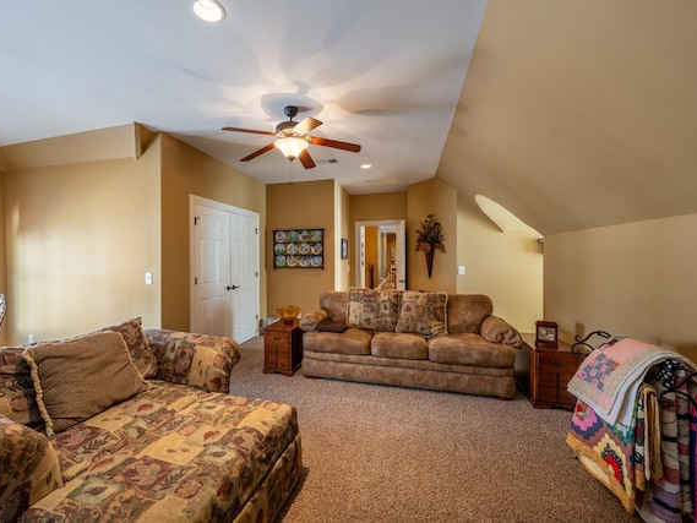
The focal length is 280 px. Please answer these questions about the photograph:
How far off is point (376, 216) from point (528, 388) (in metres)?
4.06

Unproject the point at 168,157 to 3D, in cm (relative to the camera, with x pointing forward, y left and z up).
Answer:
(318, 194, 113)

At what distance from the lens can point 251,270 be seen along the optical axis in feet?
15.8

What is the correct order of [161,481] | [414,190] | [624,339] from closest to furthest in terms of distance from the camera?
1. [161,481]
2. [624,339]
3. [414,190]

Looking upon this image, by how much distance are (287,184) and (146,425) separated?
423cm

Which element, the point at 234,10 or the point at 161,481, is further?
the point at 234,10

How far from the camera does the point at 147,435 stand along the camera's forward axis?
1.44 meters

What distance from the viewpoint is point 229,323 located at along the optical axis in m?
4.21

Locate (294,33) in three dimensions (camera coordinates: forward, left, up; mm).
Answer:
(1743, 319, 1384)

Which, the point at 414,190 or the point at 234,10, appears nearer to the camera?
the point at 234,10

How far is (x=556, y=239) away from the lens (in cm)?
317

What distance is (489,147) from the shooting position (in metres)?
2.70

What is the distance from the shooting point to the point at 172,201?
3215 millimetres

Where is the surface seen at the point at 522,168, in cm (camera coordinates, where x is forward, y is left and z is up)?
(256, -162, 86)

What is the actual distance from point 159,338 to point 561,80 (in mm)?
3090

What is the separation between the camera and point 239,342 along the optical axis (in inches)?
174

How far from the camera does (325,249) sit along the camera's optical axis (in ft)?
16.2

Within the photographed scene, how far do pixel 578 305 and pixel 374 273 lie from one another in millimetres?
6181

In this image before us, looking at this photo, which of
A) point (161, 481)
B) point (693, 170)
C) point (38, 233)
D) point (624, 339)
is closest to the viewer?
point (161, 481)

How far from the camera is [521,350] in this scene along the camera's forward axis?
295 centimetres

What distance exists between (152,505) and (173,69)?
99.9 inches

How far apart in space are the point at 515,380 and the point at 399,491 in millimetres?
1783

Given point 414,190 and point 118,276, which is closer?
point 118,276
